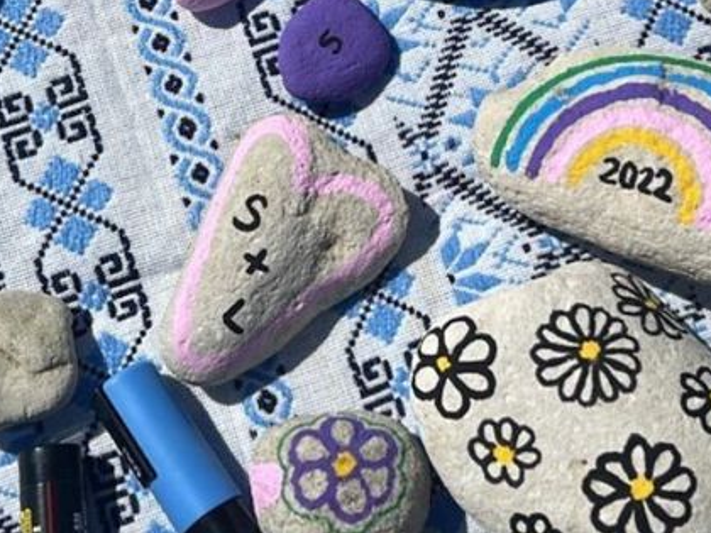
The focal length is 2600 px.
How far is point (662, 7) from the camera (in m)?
0.680
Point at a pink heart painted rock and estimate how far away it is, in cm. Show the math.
Position in the image: (278, 247)
Opposite edges: (176, 378), (354, 153)
Span in pixels = sqrt((354 - 176)^2 + (378 - 153)^2) = 287 px
Actual span: about 7.2 cm
Depth = focal length * actual span / span in pixels = 2600 * 7.2 / 287 = 65.2 cm
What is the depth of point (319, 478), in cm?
63.3
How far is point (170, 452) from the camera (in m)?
0.642
